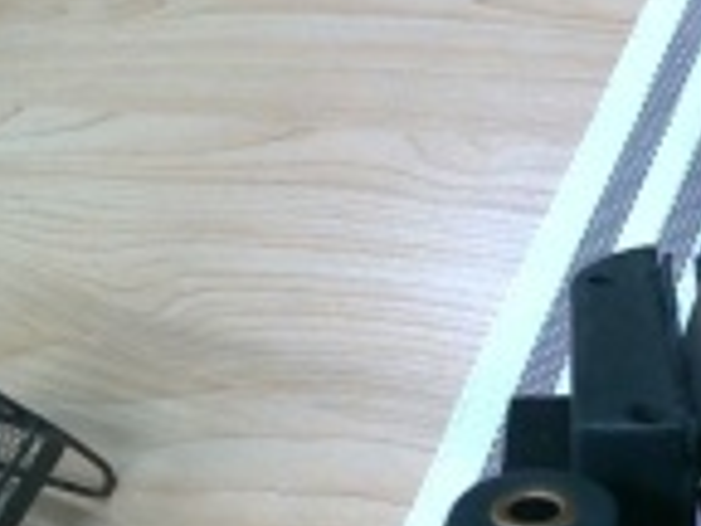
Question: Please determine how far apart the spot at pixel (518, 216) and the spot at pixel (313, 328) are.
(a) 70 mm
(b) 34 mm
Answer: a

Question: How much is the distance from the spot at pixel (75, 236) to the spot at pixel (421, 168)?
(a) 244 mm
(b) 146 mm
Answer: b

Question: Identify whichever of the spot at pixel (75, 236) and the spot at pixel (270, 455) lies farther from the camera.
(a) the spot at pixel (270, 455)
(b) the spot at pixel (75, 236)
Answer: b

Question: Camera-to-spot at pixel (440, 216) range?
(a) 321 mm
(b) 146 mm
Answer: a

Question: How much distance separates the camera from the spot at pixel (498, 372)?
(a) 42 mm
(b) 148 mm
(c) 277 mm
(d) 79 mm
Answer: c

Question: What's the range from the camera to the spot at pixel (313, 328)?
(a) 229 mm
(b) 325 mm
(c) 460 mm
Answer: b

